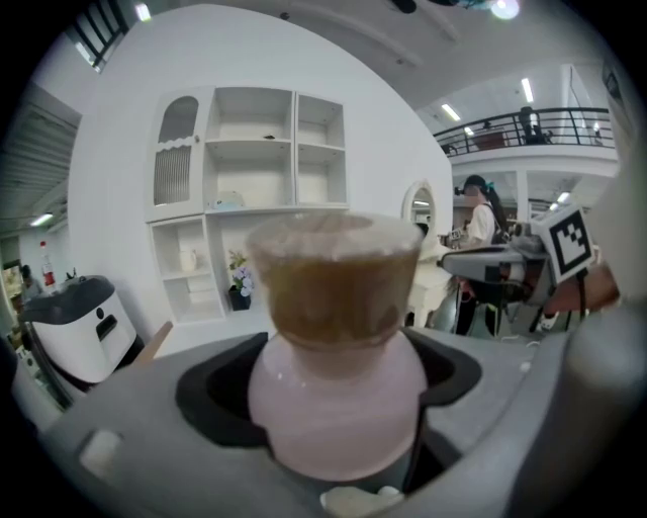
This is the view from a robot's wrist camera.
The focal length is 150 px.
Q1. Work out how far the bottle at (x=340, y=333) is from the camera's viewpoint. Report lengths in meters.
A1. ~0.050 m

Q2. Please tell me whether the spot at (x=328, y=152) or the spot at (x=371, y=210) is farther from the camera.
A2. The spot at (x=371, y=210)

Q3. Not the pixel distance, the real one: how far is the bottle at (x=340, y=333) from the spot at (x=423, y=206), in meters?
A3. ~1.806 m

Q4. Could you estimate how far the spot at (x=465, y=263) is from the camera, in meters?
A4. ~0.154 m

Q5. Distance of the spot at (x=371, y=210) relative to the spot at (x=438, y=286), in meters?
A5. ~0.767 m

